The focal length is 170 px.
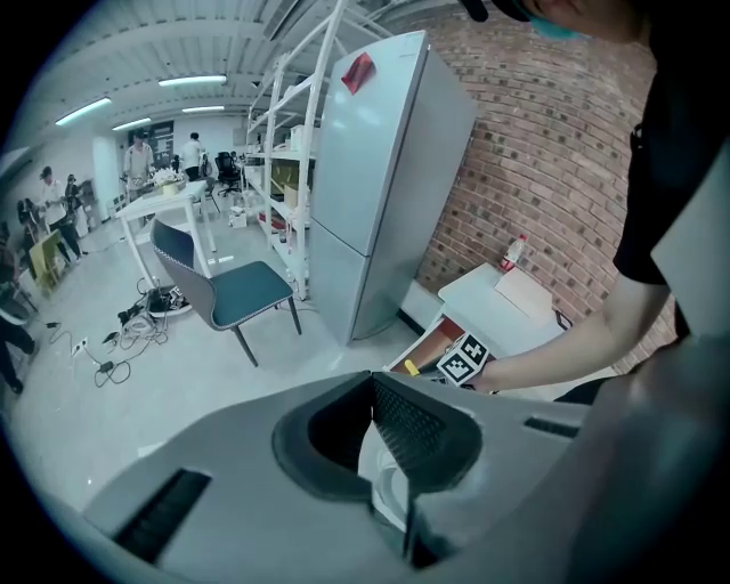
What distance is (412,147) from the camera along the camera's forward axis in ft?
1.628

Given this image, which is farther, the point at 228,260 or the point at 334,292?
the point at 228,260

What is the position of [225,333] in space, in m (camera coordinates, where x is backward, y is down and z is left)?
(-0.964, 0.310, 0.972)

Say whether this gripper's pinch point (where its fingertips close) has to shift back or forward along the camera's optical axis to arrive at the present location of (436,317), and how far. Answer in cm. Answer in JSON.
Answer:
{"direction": "forward", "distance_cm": 48.7}

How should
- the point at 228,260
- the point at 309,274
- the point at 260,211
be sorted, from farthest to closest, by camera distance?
the point at 260,211 > the point at 228,260 > the point at 309,274

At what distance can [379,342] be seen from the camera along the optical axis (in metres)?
1.206

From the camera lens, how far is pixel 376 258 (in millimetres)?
764

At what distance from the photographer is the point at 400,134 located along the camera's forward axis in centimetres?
43.2

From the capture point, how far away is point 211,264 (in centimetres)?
146.6

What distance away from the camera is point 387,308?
1.217 meters

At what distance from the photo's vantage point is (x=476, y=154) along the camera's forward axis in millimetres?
705

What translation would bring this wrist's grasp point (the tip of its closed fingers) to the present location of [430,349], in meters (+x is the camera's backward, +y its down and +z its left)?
(-0.486, 0.173, -0.224)

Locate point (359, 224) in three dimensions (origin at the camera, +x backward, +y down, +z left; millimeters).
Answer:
(-658, -255, 30)

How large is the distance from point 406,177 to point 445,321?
1.838 ft

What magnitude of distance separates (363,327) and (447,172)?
1.030 m

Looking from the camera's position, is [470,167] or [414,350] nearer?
[414,350]

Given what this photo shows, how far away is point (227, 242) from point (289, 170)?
1229 mm

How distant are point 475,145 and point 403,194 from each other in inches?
24.11

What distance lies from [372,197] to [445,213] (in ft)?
2.027

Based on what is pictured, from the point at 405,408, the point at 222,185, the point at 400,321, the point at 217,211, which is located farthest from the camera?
the point at 222,185

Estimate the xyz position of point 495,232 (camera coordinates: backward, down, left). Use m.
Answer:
(-0.777, -0.302, -0.685)

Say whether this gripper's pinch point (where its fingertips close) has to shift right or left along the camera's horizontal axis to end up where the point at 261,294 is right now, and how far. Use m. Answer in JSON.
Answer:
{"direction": "left", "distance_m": 0.516}

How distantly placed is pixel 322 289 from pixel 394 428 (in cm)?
106.8

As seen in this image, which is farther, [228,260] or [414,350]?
[228,260]

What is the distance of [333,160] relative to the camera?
656mm

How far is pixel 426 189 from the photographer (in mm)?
690

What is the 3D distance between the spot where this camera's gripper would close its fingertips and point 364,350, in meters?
1.087
